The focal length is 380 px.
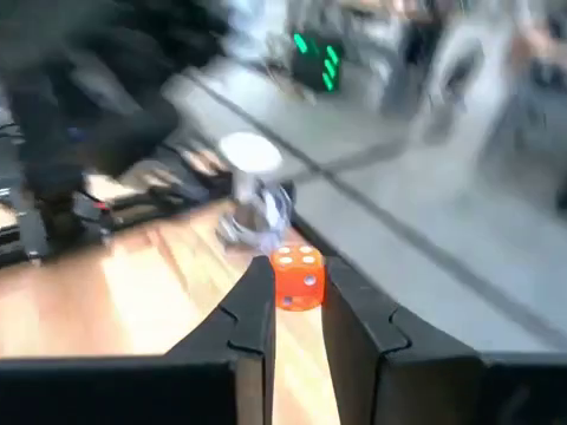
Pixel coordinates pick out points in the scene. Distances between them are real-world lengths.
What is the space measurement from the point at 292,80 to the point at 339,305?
13.476 ft

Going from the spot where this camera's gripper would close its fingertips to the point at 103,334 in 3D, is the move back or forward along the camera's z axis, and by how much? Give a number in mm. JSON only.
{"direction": "forward", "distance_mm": 391}

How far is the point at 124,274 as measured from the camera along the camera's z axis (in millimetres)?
587

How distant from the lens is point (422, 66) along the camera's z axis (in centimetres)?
356.9

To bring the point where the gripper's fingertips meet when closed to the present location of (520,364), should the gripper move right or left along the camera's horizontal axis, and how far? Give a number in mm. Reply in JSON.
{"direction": "right", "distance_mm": 17}

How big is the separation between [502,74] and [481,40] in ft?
1.17

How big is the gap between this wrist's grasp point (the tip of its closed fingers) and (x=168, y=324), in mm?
472

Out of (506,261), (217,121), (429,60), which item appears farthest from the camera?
(429,60)

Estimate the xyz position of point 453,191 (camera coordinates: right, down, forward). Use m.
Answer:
(1.182, -0.145, 2.743)

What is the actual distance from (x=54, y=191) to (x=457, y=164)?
120.17 inches

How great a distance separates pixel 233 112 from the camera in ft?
11.07

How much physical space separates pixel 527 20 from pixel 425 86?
88.5 cm

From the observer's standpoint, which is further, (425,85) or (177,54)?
(425,85)

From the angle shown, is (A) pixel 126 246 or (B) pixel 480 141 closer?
(A) pixel 126 246

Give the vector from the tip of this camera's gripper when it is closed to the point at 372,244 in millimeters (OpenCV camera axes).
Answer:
(488, 162, 2058)

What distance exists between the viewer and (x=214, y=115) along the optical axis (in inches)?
129.35

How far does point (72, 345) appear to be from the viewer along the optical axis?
482mm

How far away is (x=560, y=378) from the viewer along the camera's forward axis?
0.04 metres

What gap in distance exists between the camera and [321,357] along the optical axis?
0.53m

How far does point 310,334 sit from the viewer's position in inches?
21.73

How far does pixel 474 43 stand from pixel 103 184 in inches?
145.92

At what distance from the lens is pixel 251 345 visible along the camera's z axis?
0.06m

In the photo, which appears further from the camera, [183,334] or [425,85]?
[425,85]

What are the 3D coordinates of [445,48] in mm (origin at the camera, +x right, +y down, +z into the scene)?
(1443, -1460, 3478)

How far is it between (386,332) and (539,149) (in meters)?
3.43

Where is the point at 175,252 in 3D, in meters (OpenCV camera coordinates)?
(-0.183, 0.067, 0.640)

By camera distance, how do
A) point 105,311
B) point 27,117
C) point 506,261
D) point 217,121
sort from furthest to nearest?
1. point 217,121
2. point 506,261
3. point 105,311
4. point 27,117
